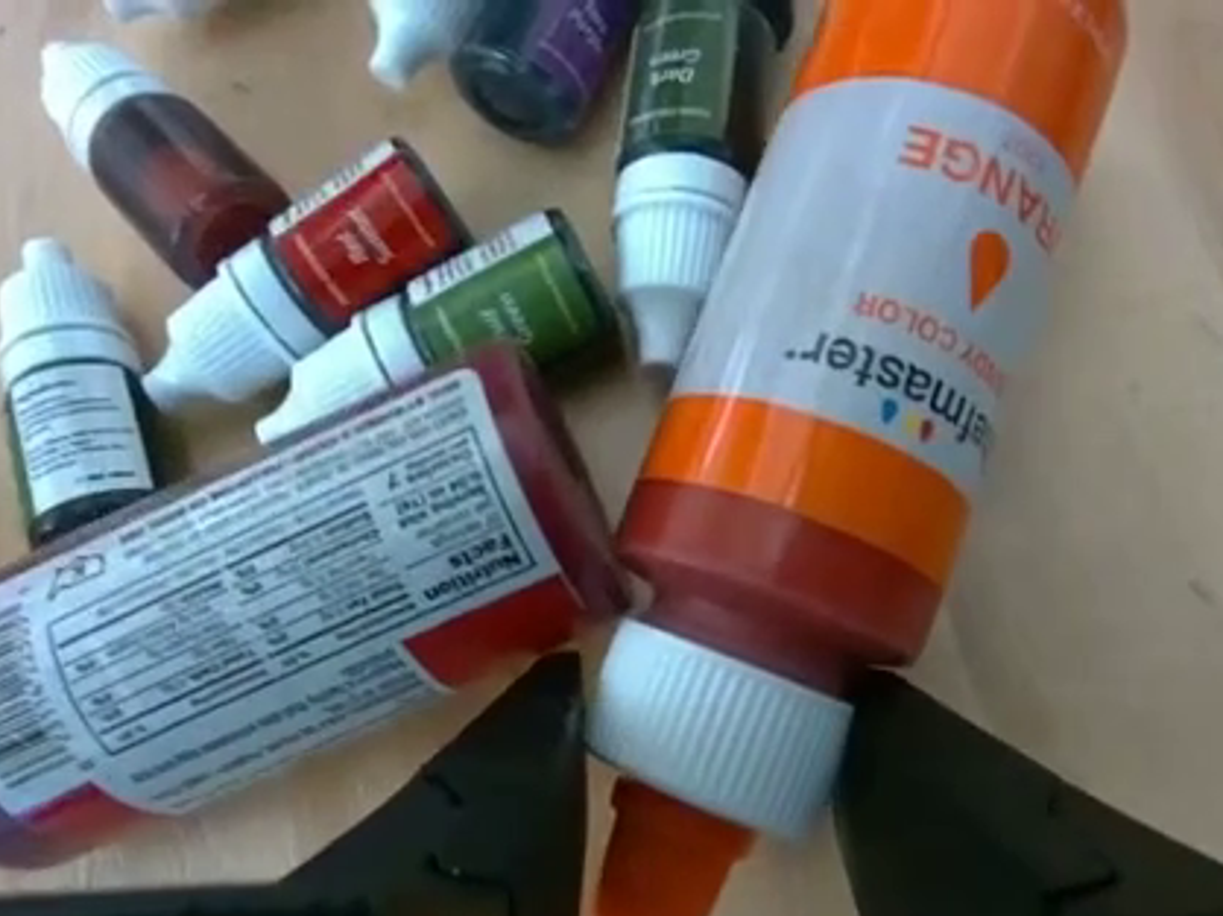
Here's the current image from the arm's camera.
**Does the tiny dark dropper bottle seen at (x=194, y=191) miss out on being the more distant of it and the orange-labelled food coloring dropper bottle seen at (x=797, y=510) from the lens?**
no

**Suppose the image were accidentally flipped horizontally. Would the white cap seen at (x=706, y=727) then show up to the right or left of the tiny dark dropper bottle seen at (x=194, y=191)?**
left

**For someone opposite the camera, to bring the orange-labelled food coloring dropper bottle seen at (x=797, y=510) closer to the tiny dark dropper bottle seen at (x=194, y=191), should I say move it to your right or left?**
right

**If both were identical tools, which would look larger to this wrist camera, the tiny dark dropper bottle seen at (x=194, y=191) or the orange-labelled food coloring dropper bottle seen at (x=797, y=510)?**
the orange-labelled food coloring dropper bottle

